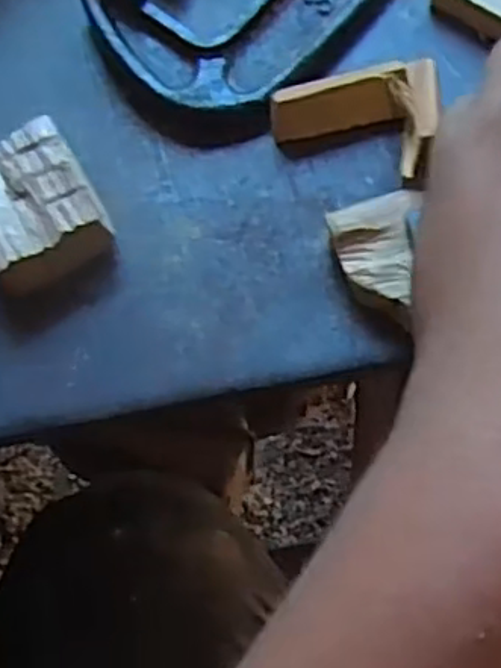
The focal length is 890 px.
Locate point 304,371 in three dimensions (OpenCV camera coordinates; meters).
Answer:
(0.017, 0.012, 0.268)

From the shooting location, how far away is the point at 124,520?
45.4 cm

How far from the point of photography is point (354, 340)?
0.269 m

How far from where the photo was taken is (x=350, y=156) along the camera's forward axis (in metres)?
0.297

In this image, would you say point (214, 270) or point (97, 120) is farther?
point (97, 120)

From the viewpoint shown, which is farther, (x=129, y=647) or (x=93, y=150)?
(x=129, y=647)

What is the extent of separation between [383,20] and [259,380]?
0.144m

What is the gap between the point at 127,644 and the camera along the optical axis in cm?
44.9

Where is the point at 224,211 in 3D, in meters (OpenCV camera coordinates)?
(-0.008, -0.039, 0.292)

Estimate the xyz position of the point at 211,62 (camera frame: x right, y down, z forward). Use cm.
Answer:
(-1.2, -9.0, 30.5)

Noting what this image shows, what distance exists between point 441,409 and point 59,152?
0.151 metres

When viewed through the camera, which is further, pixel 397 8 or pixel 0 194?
pixel 397 8

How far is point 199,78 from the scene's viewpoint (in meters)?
0.302

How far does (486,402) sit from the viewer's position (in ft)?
0.602

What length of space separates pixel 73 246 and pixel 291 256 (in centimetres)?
6.8

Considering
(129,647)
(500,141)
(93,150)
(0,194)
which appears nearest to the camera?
(500,141)

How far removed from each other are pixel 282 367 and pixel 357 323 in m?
0.027

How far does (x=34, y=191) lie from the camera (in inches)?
10.81

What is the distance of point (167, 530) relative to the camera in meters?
0.467

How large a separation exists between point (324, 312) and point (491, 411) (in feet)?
0.320

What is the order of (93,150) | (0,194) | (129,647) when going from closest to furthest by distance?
(0,194)
(93,150)
(129,647)

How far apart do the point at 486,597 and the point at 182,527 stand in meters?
0.319

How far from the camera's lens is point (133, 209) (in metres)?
0.293
